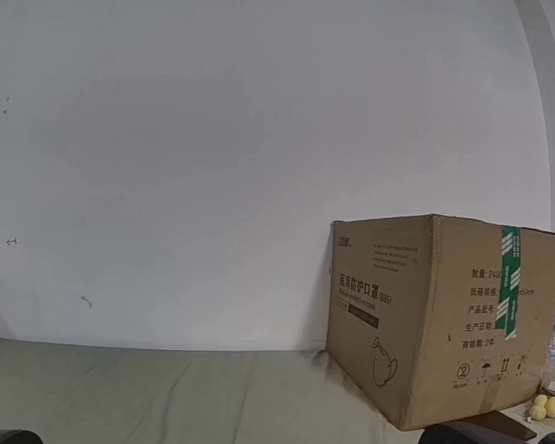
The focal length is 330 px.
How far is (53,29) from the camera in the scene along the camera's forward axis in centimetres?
104.5

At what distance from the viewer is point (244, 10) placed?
3.960 feet

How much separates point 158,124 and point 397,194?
96.9 cm

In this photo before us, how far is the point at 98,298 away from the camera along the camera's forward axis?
3.468 feet

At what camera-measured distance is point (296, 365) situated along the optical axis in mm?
1016

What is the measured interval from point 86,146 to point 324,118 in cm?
91.0

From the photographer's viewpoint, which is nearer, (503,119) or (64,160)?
(64,160)

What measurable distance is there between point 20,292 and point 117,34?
3.631 feet

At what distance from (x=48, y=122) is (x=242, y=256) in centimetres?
93.0

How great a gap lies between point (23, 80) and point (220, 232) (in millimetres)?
1066

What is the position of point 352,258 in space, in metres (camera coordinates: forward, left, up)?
(1.052, -0.245, -0.114)

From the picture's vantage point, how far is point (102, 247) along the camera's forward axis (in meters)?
1.071

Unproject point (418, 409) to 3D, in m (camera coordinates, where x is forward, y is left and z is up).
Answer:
(0.635, -0.341, -0.415)

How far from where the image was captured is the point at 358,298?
97.7 cm

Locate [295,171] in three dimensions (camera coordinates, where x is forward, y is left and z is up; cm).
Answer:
(122.1, -6.9, 18.8)

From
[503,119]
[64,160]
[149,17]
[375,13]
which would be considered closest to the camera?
[64,160]

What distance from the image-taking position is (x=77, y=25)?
1067 mm

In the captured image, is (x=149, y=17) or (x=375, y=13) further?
(x=375, y=13)

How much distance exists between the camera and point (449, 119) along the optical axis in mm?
1365

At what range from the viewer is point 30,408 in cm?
53.0

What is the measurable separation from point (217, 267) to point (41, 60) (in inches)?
45.34

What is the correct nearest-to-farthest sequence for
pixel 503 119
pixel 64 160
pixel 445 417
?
pixel 445 417, pixel 64 160, pixel 503 119

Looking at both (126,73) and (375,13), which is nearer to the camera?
(126,73)
